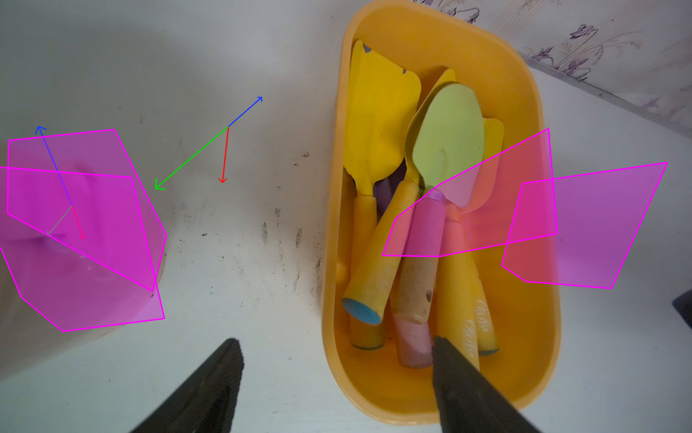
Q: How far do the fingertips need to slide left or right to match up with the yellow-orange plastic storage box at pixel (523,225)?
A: 14.4 centimeters right
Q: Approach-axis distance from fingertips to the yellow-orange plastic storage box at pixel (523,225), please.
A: 10.4 centimeters
